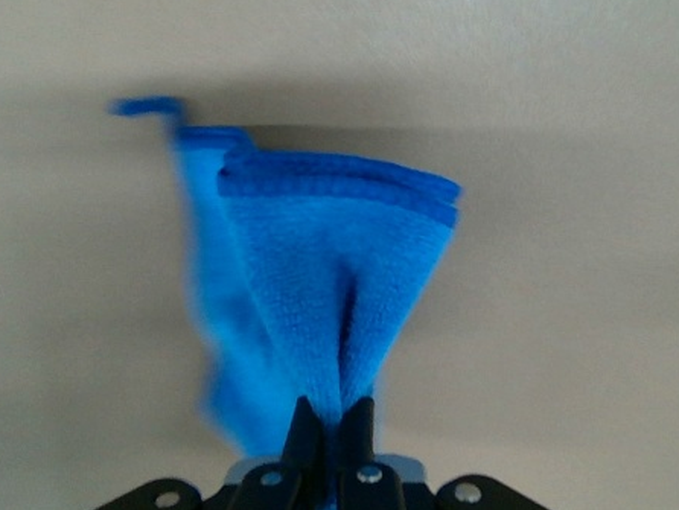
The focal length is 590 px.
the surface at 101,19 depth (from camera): 233 mm.
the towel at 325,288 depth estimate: 164 mm.
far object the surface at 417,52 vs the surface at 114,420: The surface at 114,420.
